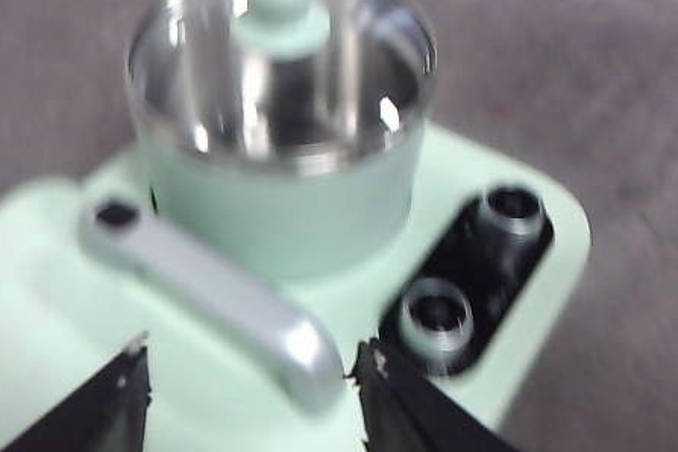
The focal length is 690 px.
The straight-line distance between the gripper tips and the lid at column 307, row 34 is 9.2 inches.
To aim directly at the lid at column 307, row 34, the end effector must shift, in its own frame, up.
